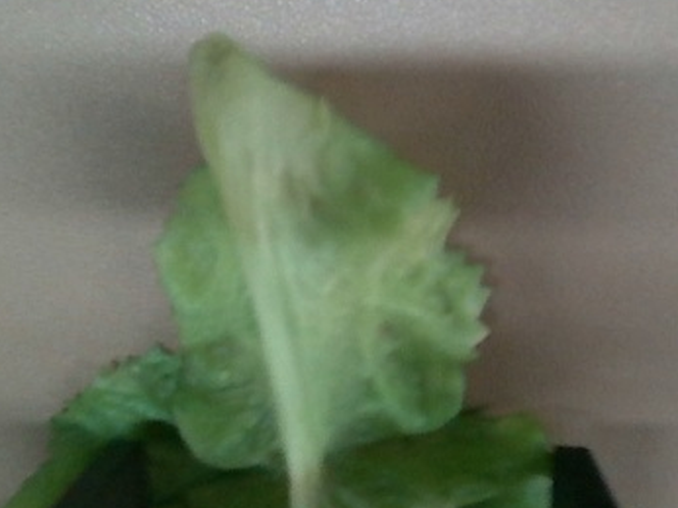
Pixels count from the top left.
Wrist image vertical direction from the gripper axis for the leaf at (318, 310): up
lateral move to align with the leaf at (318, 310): left 3 mm
